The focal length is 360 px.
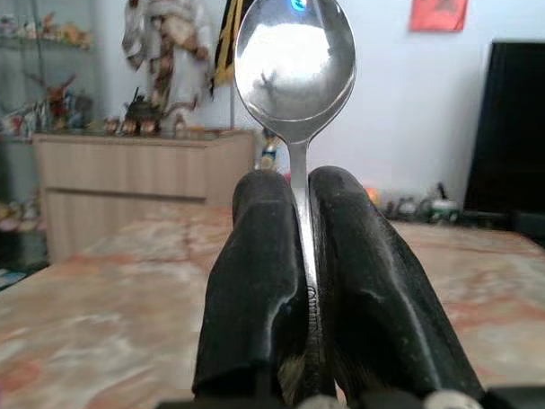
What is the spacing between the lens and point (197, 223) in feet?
2.66

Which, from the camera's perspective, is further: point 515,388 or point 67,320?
point 67,320

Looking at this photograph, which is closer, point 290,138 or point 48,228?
point 290,138

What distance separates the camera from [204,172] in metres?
1.02

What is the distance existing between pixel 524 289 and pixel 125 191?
1002 mm

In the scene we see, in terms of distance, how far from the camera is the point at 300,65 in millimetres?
108

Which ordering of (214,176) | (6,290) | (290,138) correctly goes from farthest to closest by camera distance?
(214,176), (6,290), (290,138)

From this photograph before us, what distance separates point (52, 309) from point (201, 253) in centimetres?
24.3

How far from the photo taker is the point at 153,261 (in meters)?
0.61

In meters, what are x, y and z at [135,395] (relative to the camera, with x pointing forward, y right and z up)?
(0.327, -0.124, -0.171)

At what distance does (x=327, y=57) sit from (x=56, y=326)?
1.496 ft

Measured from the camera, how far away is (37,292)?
1.642 ft

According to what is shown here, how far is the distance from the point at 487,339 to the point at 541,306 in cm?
14.9

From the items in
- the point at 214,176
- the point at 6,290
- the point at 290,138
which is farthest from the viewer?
the point at 214,176

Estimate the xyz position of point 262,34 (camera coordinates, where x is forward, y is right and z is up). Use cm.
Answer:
(11.3, -0.3, 5.4)

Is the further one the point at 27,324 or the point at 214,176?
the point at 214,176

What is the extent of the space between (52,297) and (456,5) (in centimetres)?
153.8

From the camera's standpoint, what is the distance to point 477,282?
56.6 cm

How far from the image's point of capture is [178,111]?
1288 mm

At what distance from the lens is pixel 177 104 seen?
129.1cm

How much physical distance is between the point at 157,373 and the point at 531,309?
48.7 cm

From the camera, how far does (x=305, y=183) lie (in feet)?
0.31

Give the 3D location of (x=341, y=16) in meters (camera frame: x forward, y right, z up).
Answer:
(0.116, 0.023, 0.062)
